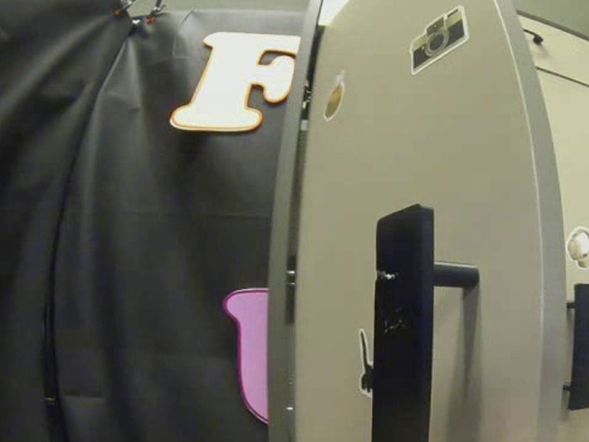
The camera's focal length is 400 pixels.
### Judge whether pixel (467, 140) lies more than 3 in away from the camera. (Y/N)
Y

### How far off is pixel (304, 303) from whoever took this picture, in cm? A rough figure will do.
About 31 cm

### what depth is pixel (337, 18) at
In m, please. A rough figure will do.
About 0.39 m

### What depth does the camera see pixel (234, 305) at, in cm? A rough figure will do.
About 65 cm

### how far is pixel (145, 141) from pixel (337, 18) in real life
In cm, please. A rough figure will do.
About 48 cm

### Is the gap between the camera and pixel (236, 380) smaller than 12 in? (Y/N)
N

